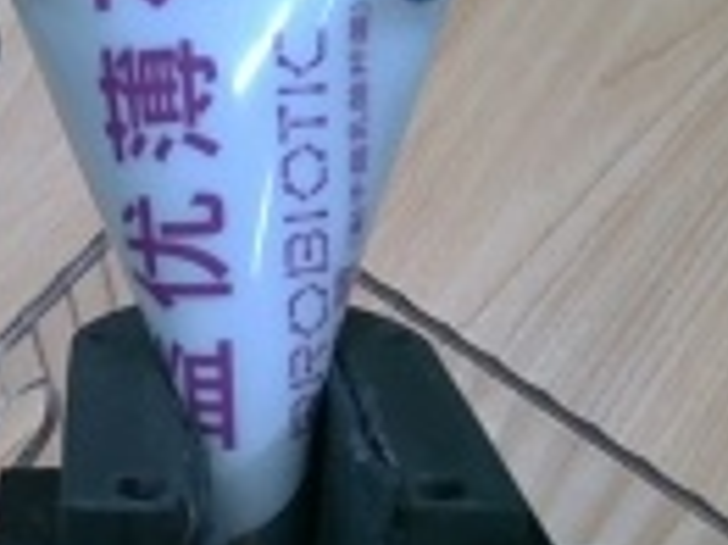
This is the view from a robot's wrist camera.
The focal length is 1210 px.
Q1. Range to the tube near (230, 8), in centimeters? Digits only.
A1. 7.7

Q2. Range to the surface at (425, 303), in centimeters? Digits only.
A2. 27.1

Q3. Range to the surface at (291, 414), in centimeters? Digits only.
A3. 9.0

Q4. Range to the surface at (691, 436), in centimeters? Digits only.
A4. 25.8

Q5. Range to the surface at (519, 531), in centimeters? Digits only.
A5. 8.0

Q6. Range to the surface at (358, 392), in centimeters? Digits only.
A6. 9.2

